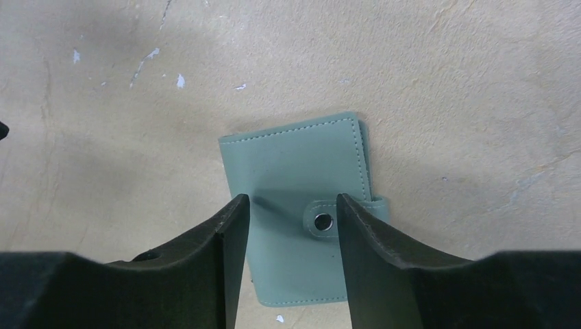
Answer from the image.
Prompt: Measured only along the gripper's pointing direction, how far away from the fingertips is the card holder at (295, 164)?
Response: 19 mm.

